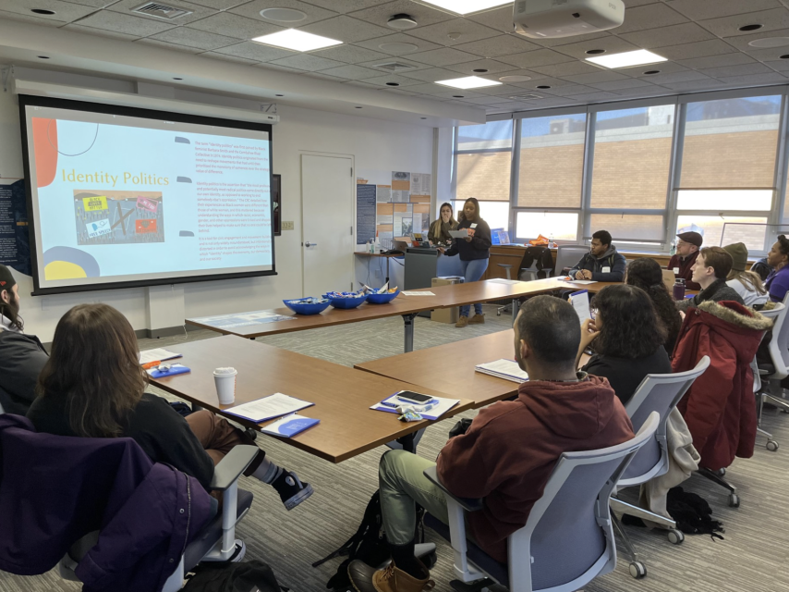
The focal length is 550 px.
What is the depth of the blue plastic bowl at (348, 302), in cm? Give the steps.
Endpoints: (326, 296), (366, 297)
Actual size ~ 28.9 cm
Apparent size = sqrt((366 - 326)**2 + (297 - 296)**2) = 40 px
Distance = focal length * actual size / apparent size = 550 * 28.9 / 40 = 397.4 cm
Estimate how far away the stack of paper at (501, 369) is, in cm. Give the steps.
Endpoints: (475, 365), (528, 380)
Actual size ~ 25.7 cm
Apparent size = sqrt((528 - 475)**2 + (380 - 365)**2) = 55 px
Distance = focal length * actual size / apparent size = 550 * 25.7 / 55 = 257.0 cm
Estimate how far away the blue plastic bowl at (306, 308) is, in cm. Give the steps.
Endpoints: (284, 303), (330, 303)
Actual size ~ 32.3 cm
Apparent size = 330 - 284 = 46 px
Distance = focal length * actual size / apparent size = 550 * 32.3 / 46 = 386.2 cm
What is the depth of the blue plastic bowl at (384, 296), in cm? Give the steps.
Endpoints: (366, 300), (399, 292)
Actual size ~ 26.6 cm
Apparent size = sqrt((399 - 366)**2 + (300 - 292)**2) = 34 px
Distance = focal length * actual size / apparent size = 550 * 26.6 / 34 = 430.3 cm
